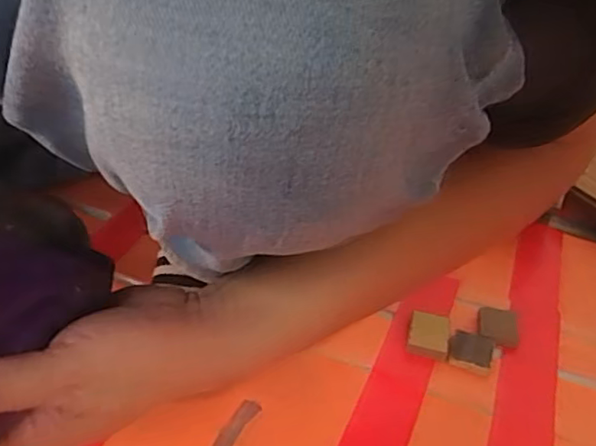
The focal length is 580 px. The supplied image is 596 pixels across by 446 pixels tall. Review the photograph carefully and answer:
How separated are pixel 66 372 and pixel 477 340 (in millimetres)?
336

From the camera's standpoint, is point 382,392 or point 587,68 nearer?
point 587,68

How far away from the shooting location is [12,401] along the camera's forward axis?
262 mm

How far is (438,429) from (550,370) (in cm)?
12.4

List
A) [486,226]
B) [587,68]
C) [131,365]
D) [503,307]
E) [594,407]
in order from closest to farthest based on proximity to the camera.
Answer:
[587,68] < [131,365] < [486,226] < [594,407] < [503,307]

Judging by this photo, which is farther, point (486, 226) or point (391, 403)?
point (391, 403)

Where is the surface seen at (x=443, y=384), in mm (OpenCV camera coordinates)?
(113, 126, 450)

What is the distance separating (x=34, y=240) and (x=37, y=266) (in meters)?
0.01

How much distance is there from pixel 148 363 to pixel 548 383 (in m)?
0.34

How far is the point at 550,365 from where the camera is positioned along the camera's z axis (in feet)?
1.57

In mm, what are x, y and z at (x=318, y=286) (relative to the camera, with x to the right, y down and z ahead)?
(12, 36, 331)

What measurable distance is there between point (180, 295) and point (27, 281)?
80 millimetres

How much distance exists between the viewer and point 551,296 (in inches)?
21.73

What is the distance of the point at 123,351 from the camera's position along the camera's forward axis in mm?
269

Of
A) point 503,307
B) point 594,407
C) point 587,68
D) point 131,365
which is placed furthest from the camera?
point 503,307

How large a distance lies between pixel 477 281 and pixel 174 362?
0.35 metres

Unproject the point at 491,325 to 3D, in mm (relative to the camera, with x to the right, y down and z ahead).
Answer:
(167, 88, 496)

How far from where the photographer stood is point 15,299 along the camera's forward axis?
0.863 feet

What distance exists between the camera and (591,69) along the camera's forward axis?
23.2cm

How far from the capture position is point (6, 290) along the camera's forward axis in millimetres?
260

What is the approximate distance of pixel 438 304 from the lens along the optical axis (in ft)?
1.70

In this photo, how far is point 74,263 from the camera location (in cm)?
28.5

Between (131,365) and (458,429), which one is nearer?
(131,365)
